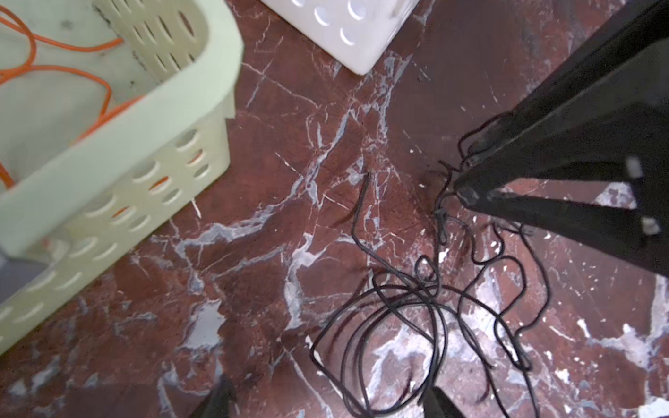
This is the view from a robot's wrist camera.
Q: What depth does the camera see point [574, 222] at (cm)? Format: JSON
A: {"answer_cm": 11.7}
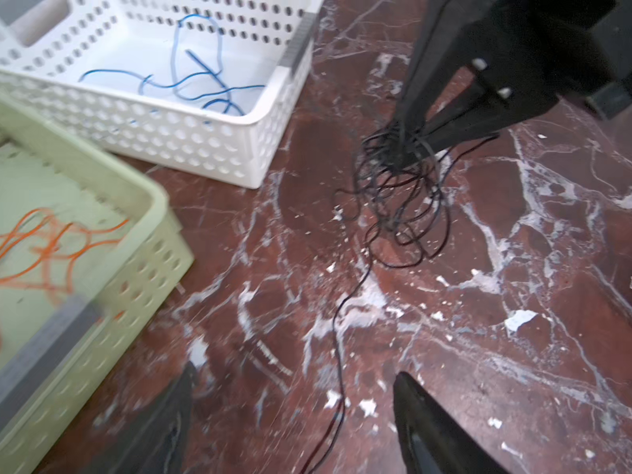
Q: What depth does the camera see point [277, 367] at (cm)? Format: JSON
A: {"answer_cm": 18.8}
